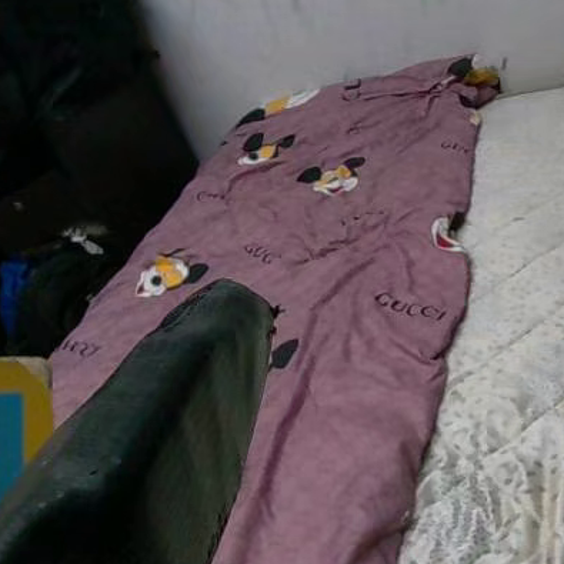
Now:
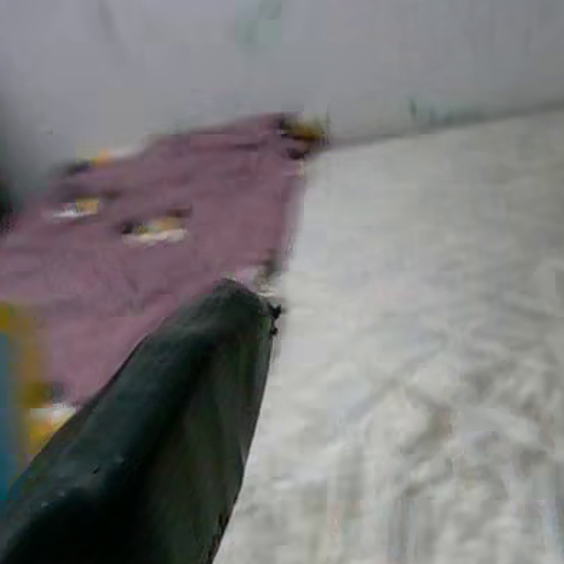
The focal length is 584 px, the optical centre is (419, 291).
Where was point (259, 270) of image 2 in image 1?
[440, 223]
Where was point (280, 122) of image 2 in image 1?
[451, 66]
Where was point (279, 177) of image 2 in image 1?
[453, 127]
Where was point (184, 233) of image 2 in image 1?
[359, 183]
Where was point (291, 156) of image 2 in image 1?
[464, 103]
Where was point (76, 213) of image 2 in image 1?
[254, 160]
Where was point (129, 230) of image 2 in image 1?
[305, 178]
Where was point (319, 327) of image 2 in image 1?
[511, 289]
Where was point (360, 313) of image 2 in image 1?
[558, 276]
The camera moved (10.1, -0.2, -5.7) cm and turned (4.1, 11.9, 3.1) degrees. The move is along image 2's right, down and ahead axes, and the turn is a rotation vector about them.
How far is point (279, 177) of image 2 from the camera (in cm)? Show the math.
Same point in image 1: (453, 127)
Lens distortion: small
Corrected for the turn = (453, 127) rotated by (-4.1, -11.9, -3.1) degrees = (324, 172)
Parallax in x = 324 - 279 = 45 px
Pixels from centre = 324 - 419 = -95 px
Depth = (focal length · move right - pixels from centre · move ahead) / parallax = (584 · 10.1 - (-95) · (-5.7)) / 45 = (5898.4 - 541.5) / 45 = 5356.9 / 45 = 119.0 cm
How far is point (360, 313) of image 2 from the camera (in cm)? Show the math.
Same point in image 1: (558, 276)
Lens distortion: small
Corrected for the turn = (558, 276) rotated by (-4.1, -11.9, -3.1) degrees = (434, 314)
Parallax in x = 434 - 360 = 74 px
Pixels from centre = 434 - 419 = 15 px
Depth = (focal length · move right - pixels from centre · move ahead) / parallax = (584 · 10.1 - 15 · (-5.7)) / 74 = (5898.4 - (-85.5)) / 74 = 5983.9 / 74 = 80.9 cm
